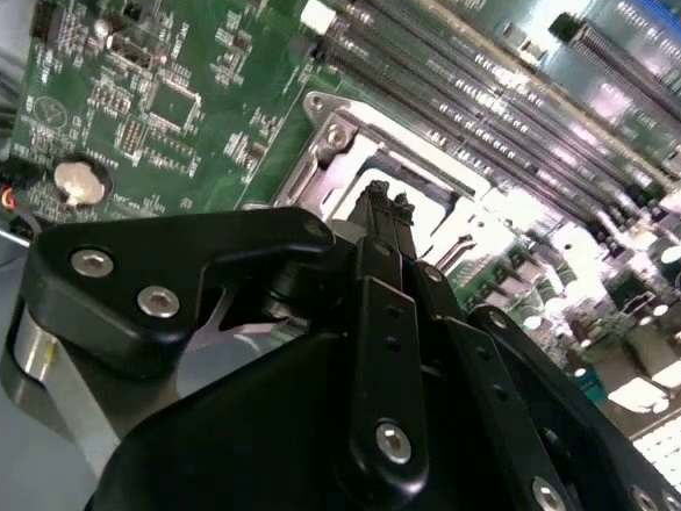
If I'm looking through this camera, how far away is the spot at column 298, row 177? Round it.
Roughly 18 centimeters from the viewpoint.
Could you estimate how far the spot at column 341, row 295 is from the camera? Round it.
11 centimeters from the camera.
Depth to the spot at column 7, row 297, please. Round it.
Depth: 18 centimeters.
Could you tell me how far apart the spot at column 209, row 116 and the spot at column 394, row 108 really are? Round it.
Just about 7 centimeters.
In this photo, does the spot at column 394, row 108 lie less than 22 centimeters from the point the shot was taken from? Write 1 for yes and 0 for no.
1
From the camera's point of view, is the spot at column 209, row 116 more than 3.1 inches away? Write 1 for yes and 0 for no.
1
